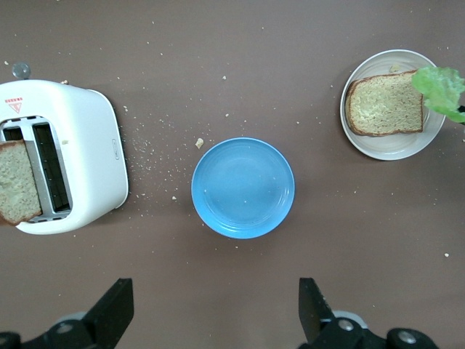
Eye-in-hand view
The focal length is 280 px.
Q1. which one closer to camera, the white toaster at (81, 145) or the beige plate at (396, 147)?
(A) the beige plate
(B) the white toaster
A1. (B) the white toaster

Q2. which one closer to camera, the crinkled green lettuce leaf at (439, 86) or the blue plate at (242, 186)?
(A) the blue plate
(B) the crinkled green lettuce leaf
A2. (B) the crinkled green lettuce leaf

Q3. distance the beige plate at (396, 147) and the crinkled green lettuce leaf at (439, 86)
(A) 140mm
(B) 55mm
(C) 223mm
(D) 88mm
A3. (A) 140mm

